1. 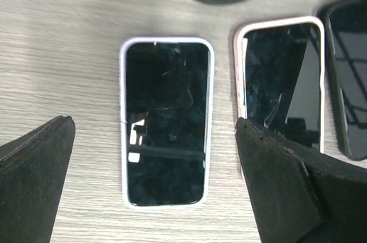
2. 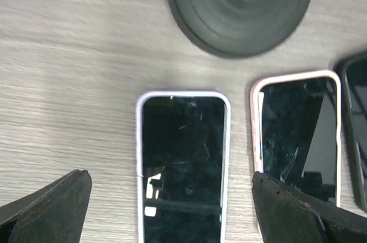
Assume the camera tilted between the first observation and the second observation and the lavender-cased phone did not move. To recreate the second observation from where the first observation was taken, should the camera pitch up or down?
up
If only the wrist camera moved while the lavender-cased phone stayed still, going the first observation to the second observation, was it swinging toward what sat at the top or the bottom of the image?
the top
